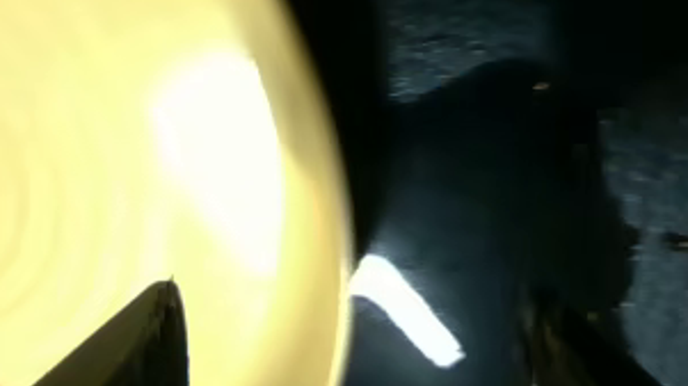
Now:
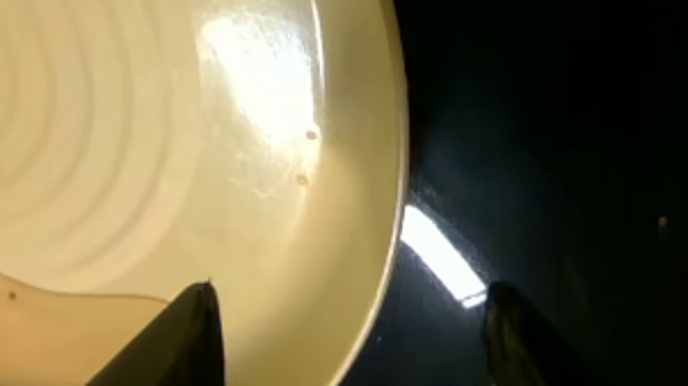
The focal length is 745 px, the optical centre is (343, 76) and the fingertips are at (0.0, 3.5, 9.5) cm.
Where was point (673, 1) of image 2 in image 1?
[586, 120]
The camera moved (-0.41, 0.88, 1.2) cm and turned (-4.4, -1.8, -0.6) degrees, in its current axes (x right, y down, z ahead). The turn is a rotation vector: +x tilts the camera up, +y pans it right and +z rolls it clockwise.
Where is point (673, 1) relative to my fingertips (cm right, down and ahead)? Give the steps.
Same point in image 1: (586, 120)
Lens distortion: small
With the camera's turn undone = (586, 120) rotated by (4.4, 1.8, 0.6) degrees = (612, 66)
Parallax in y = 66 − 1 = 65 px
Pixels from centre = 66 − 76 = -10 px
Depth = (focal length × move down − pixels from centre × move ahead) / parallax = (745 × 0.88 − (-10) × 1.2) / 65 = (655.6 − (-12)) / 65 = 667.6 / 65 = 10.3 cm
Right of the camera = (x − centre x) × depth / focal length = (673 − 343) × 10.3 / 745 = 4.6 cm
Down from the camera = (y − centre y) × depth / focal length = (1 − 76) × 10.3 / 745 = -1.0 cm
From the fingertips = (right, down, depth) − fingertips = (4.6, -1.0, 10.3) − (0.0, 3.5, 9.5) = (4.6, -4.5, 0.8) cm
Between the fingers? no
